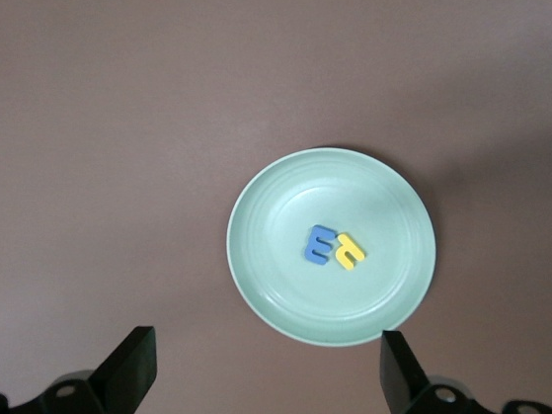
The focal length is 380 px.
- Estimate how far from the lens the plate at (271, 298) is.
- 40.3 cm.
- Work out how far the spot at (413, 376) is from the camera's viewpoint.
- 11.5 cm.
- For this image, determine the depth of the spot at (164, 117).
- 39.9 cm.
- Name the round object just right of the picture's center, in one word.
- Plate
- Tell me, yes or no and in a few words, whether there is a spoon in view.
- No, there's no spoon.
- Quick sanity check: the spot at (134, 381) more than 20 cm out from the camera?
- Nope.
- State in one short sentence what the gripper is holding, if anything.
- The gripper isn't holding anything.
